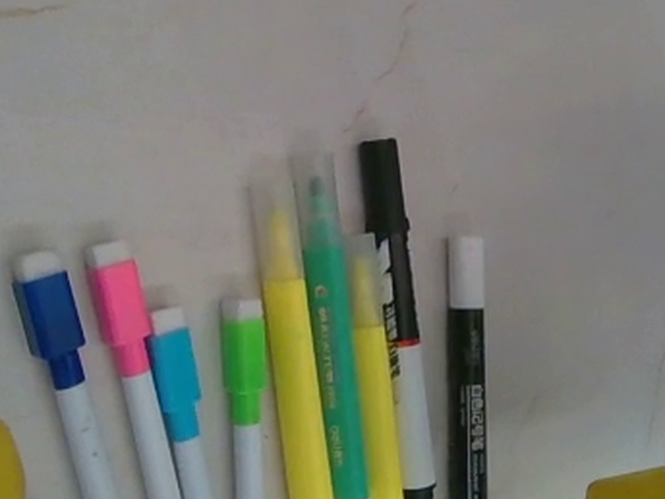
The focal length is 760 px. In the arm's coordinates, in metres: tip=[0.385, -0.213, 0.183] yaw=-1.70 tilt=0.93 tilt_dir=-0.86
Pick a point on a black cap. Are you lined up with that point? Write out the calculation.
Black cap: pixel (379, 153)
Going straight down, the gripper lands at: (1, 380)
Offset right in the picture ≈ 0.131 m
Offset up in the picture ≈ 0.081 m
Picture right, in the arm's axes = (cos(yaw), sin(yaw)) = (cos(-1.70), sin(-1.70)) = (-0.129, -0.992)
Picture up, in the arm's axes = (-sin(yaw), cos(yaw)) = (0.992, -0.129)
Move = offset right * picture right + offset up * picture up = 0.131 * (-0.129, -0.992) + 0.081 * (0.992, -0.129) = (0.063, -0.140) m
New position = tip + move = (0.385, -0.213) + (0.063, -0.140) = (0.448, -0.353) m
Distance to move = sqrt(0.063^2 + (-0.140)^2) = 0.154 m
Lined up (within 0.02 m)? 0.154 >= 0.02, so no
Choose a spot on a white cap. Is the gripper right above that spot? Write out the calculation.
White cap: pixel (466, 250)
Going straight down, the gripper lands at: (1, 380)
Offset right in the picture ≈ 0.185 m
Offset up in the picture ≈ 0.045 m
Picture right, in the arm's axes = (cos(yaw), sin(yaw)) = (cos(-1.70), sin(-1.70)) = (-0.129, -0.992)
Picture up, in the arm's axes = (-sin(yaw), cos(yaw)) = (0.992, -0.129)
Move = offset right * picture right + offset up * picture up = 0.185 * (-0.129, -0.992) + 0.045 * (0.992, -0.129) = (0.021, -0.189) m
New position = tip + move = (0.385, -0.213) + (0.021, -0.189) = (0.406, -0.402) m
Distance to move = sqrt(0.021^2 + (-0.189)^2) = 0.190 m
Lined up (within 0.02 m)? 0.190 >= 0.02, so no
